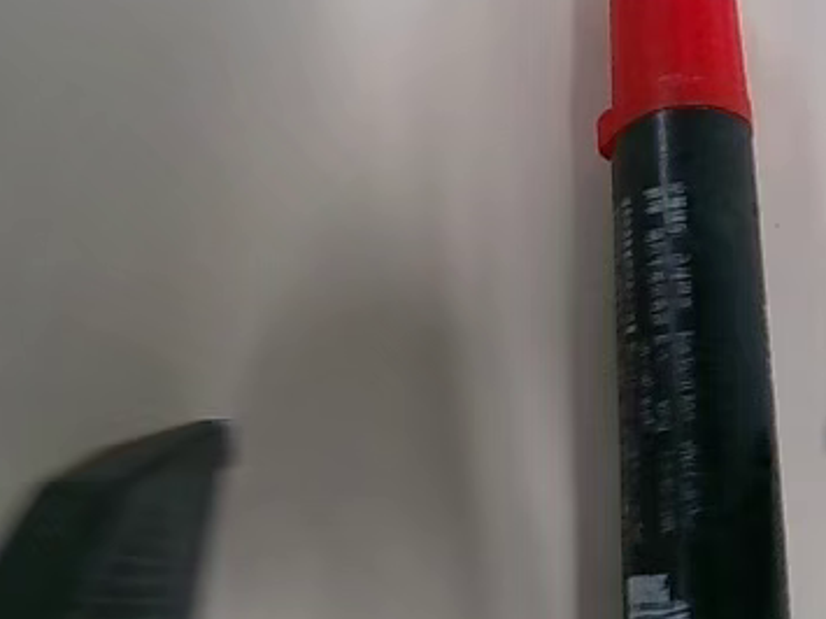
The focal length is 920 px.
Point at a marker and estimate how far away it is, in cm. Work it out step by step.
Position in the image: (696, 440)
Edges: (620, 429), (773, 418)
Size in pixels = √((773 - 620)² + (429 - 418)²) = 153 px
Physical size ≈ 1.7 cm
Distance = focal length × physical size / size in pixels = 920 × 1.7 / 153 = 10.2 cm
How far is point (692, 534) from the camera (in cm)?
9.7
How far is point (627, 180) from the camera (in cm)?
11.2
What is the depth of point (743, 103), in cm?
11.3
